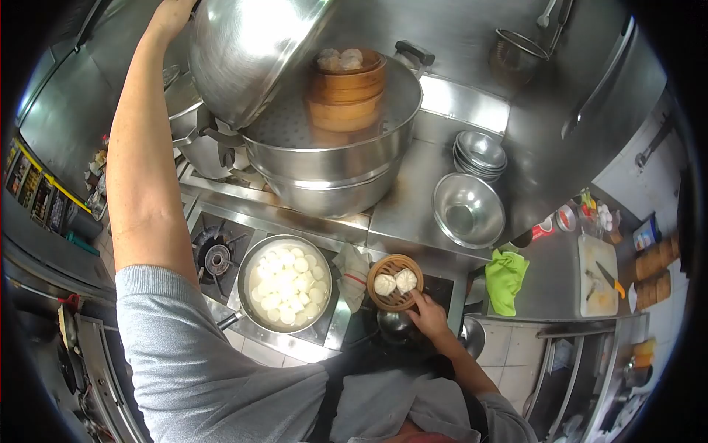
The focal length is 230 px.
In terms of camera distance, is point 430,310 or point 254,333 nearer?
point 430,310

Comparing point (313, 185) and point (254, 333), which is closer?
point (313, 185)

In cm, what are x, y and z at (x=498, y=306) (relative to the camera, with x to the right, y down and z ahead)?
(41.7, 24.0, 50.2)

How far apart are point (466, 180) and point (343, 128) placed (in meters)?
0.353

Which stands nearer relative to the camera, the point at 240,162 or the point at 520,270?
the point at 520,270

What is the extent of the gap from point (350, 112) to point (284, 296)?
0.532 meters

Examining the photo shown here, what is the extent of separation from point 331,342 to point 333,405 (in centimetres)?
46.8

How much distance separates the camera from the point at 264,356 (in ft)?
3.756

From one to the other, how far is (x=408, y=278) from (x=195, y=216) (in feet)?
2.874

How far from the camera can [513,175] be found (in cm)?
52.2

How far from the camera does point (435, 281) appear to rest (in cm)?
72.1

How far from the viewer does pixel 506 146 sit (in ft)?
1.795

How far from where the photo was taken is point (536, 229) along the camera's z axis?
51.8cm

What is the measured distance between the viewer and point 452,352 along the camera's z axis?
0.407 m

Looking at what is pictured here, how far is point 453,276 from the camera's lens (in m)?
0.693

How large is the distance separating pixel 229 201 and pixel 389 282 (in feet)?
2.209

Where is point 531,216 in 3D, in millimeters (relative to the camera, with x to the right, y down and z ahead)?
(541, -11, 516)

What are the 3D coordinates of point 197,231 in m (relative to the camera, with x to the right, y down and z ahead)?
(-0.630, 0.045, 0.789)

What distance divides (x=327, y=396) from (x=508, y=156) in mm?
719

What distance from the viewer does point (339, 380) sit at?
246 millimetres

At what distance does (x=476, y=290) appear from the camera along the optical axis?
91.5cm
